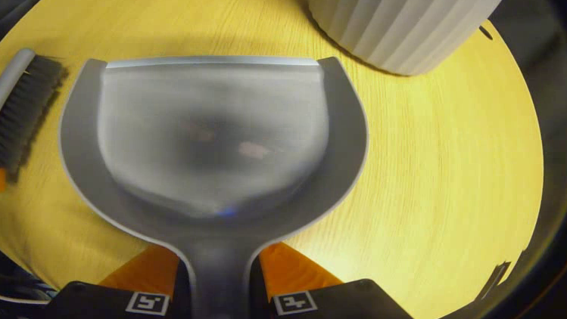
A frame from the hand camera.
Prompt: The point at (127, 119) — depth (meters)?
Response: Around 0.147 m

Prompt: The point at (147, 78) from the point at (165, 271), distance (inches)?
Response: Around 6.0 in

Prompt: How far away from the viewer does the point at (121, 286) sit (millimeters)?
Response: Around 70 mm

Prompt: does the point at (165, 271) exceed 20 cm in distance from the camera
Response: No

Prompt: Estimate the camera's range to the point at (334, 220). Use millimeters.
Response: Around 186 mm

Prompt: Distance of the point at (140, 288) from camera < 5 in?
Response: Yes

